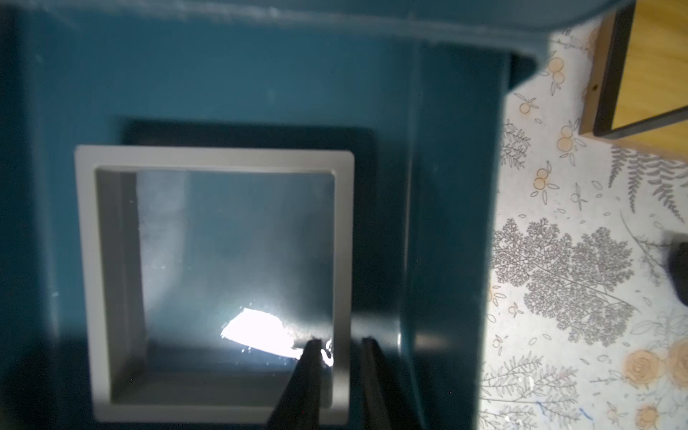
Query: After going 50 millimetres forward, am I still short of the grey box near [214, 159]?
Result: No
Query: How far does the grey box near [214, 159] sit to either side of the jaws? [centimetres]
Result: 4.4 centimetres to the left
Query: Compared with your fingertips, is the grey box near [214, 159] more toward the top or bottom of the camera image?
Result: Top
